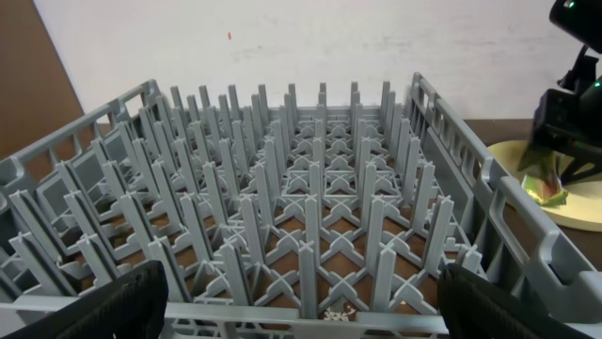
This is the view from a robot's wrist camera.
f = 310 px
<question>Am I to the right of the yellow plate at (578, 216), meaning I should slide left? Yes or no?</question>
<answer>no</answer>
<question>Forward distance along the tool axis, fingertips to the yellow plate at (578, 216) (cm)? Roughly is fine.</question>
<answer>21</answer>
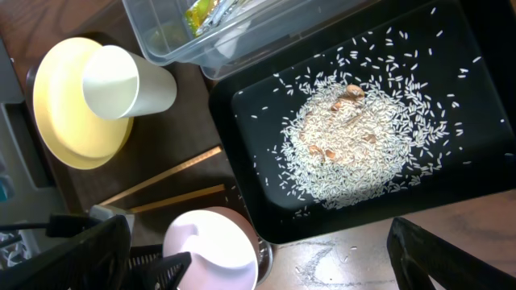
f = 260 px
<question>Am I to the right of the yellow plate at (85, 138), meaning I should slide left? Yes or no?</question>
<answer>yes</answer>
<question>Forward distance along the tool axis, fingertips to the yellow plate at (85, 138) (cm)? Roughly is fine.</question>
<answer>29</answer>
